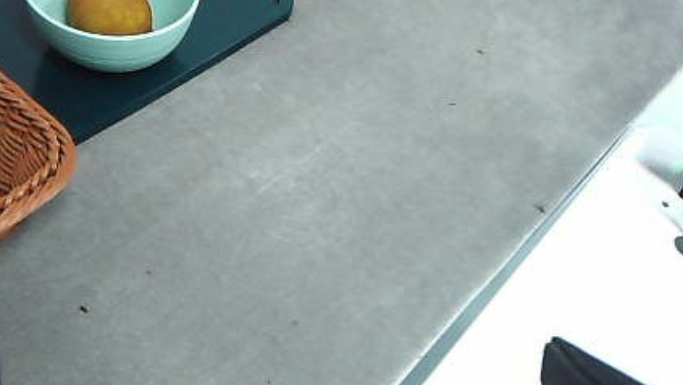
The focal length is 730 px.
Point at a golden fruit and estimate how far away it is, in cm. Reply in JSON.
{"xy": [108, 0], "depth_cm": 50.0}
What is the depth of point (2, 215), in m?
0.370
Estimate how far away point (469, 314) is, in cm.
46.0
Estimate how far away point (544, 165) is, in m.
0.547
